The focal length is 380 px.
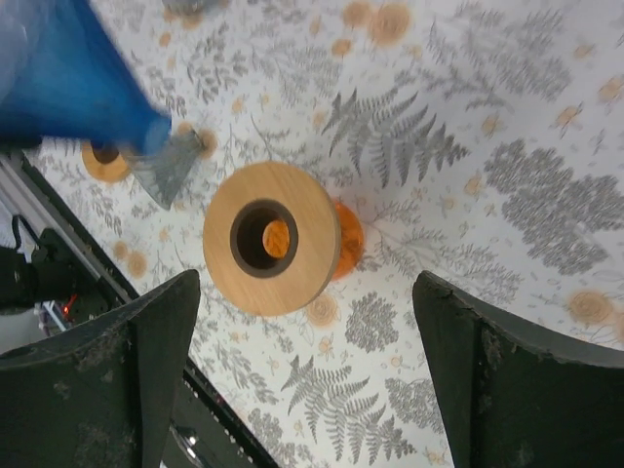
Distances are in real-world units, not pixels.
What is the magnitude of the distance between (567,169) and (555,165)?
0.010 metres

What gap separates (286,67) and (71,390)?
44.7 cm

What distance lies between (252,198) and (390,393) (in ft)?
0.817

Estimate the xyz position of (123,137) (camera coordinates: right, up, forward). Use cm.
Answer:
(-10.3, 5.3, 20.8)

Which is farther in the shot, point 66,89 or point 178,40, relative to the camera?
point 178,40

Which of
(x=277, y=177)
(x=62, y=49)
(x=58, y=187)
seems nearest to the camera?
(x=62, y=49)

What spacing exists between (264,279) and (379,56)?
274mm

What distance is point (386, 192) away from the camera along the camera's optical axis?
1.310ft

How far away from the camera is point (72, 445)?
0.232ft

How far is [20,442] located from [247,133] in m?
0.445

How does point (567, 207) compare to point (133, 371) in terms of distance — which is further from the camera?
point (567, 207)

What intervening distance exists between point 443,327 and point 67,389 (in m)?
0.098

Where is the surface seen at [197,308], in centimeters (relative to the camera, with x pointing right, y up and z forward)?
(-4.4, -2.8, 14.7)

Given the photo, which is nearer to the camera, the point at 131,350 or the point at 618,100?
the point at 131,350

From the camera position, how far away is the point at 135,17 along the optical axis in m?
0.563

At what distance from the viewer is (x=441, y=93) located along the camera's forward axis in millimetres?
378

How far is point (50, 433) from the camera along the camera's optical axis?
0.064 m

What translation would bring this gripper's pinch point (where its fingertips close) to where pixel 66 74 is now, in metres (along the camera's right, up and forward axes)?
(-0.111, 0.093, 0.027)

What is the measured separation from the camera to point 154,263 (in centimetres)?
53.6

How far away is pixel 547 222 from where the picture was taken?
33.8 cm

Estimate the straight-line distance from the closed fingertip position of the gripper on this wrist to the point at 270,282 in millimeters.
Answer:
147

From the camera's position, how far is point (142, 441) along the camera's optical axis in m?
0.098

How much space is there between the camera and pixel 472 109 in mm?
365

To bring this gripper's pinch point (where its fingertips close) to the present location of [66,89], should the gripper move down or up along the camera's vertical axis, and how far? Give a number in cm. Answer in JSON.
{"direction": "up", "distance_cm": 8.7}

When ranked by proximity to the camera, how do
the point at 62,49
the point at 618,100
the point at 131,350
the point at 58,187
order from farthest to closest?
the point at 58,187
the point at 618,100
the point at 62,49
the point at 131,350

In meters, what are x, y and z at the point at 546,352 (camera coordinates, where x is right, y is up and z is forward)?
(0.045, -0.022, 0.072)

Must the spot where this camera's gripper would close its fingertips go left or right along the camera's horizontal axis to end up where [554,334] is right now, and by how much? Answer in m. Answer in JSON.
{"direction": "right", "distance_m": 0.058}
